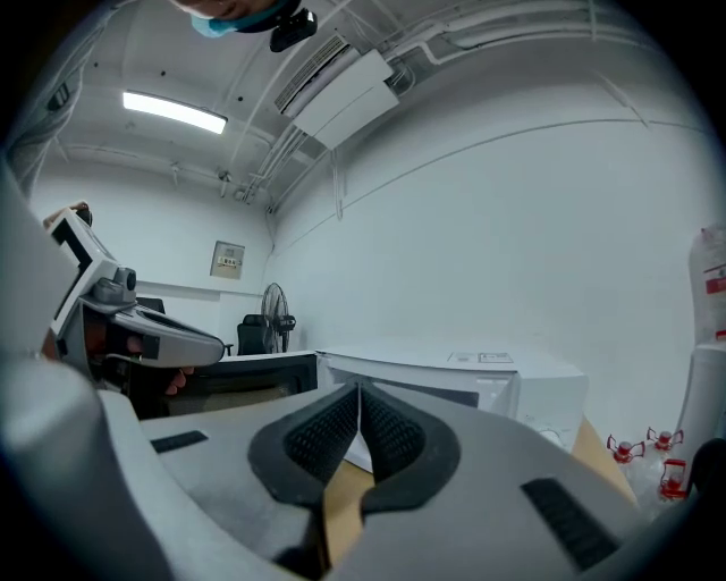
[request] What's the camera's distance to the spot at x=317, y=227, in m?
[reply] ~1.78 meters
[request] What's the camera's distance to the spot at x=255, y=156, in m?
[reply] ~1.73 meters
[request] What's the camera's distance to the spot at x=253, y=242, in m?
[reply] ~2.42 meters
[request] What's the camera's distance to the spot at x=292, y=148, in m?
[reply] ~1.63 meters
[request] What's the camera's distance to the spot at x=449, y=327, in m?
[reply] ~0.82 meters
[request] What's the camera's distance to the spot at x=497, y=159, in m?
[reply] ~0.69 meters
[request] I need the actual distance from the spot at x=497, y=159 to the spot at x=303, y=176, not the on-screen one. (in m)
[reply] ~2.23 meters
